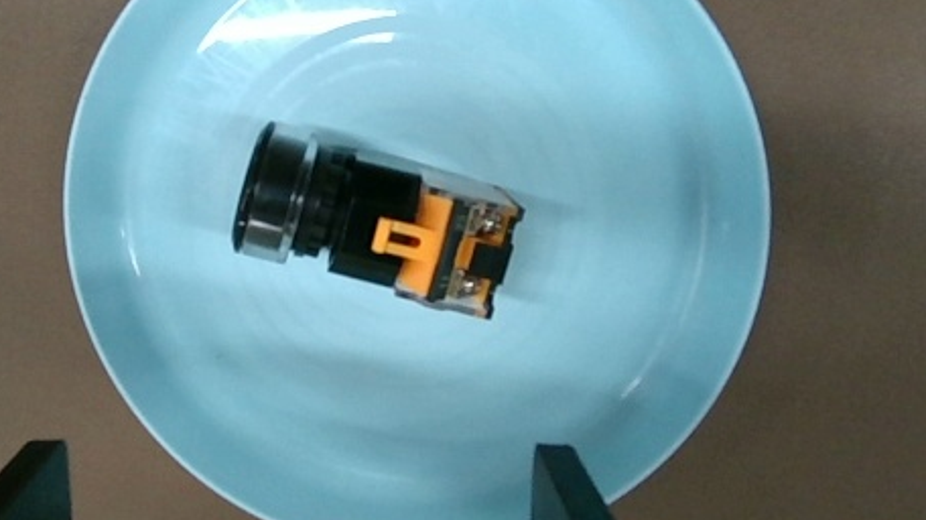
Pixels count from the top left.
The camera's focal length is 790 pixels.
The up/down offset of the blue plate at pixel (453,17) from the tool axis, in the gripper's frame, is 10.4 cm up.
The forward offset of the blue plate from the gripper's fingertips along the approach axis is 5.6 cm.
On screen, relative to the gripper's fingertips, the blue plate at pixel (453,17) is higher.
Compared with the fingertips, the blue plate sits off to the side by 3.8 cm right.
